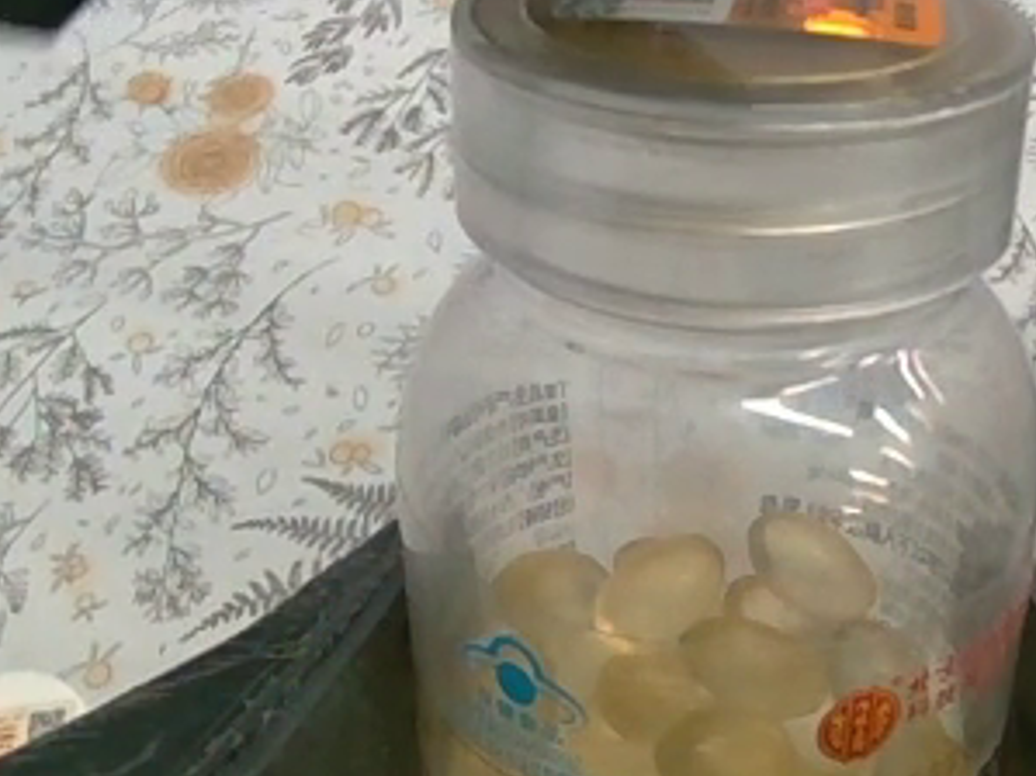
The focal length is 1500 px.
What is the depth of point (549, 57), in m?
0.091
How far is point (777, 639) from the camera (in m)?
0.099
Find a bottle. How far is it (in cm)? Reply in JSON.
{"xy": [718, 424], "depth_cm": 9.5}
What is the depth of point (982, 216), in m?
0.097
